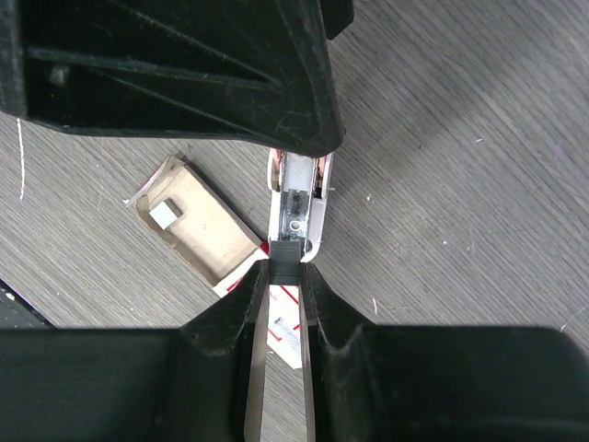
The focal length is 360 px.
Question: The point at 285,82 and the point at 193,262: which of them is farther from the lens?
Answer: the point at 193,262

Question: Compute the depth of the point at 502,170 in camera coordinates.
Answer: 6.6 inches

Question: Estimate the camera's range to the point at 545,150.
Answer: 6.3 inches

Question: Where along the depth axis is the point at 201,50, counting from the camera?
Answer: 2.8 inches

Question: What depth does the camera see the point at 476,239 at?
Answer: 7.0 inches

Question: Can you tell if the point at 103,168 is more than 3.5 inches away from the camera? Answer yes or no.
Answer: yes

